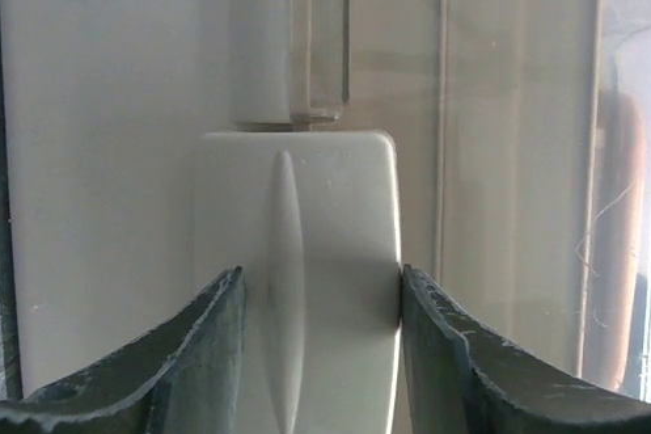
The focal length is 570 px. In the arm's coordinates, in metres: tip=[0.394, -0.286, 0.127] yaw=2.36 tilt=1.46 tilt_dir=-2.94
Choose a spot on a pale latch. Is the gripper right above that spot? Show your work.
Pale latch: pixel (329, 223)
Going straight down, the gripper lands at: (322, 282)
Gap right in the picture ≈ -0.004 m
Gap up in the picture ≈ 0.016 m
Picture right, in the arm's axes = (cos(yaw), sin(yaw)) = (cos(2.36), sin(2.36)) = (-0.710, 0.704)
Picture up, in the arm's axes = (-sin(yaw), cos(yaw)) = (-0.704, -0.710)
Move = gap right × picture right + gap up × picture up = -0.004 × (-0.710, 0.704) + 0.016 × (-0.704, -0.710) = (-0.008, -0.014) m
Goal = tip + move = (0.394, -0.286) + (-0.008, -0.014) = (0.386, -0.300) m
Length of the move = √((-0.008)² + (-0.014)²) = 0.016 m
Lined up (within 0.02 m)? 0.016 < 0.02, so yes
